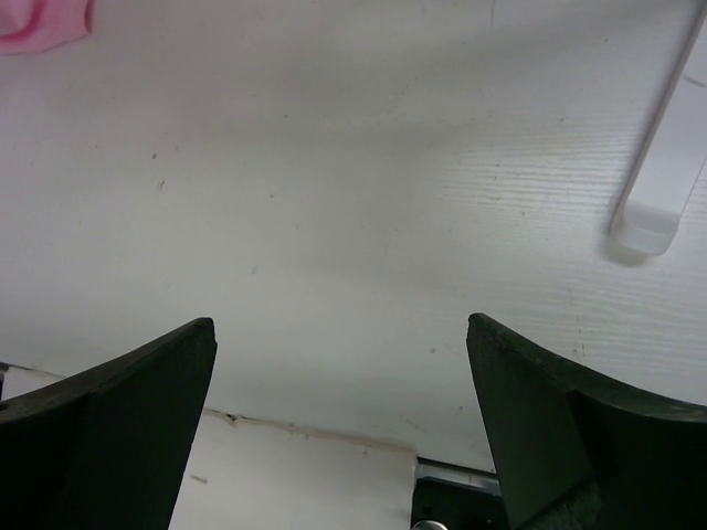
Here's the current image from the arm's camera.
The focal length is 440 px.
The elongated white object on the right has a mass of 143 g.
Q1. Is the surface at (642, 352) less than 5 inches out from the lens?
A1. no

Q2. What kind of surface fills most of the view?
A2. The view is mostly filled by a white surface with small marks and specks on it.

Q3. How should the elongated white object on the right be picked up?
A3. It should be gripped gently across its narrow sides and lifted straight up.

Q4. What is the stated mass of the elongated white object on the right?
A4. 143 g

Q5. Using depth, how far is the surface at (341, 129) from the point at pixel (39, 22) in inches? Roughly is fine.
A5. 14

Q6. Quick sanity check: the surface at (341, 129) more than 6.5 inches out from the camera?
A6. yes

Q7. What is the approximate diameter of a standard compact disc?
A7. 12 centimetres

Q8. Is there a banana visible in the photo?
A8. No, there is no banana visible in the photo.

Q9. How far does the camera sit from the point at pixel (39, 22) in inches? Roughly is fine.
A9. 17

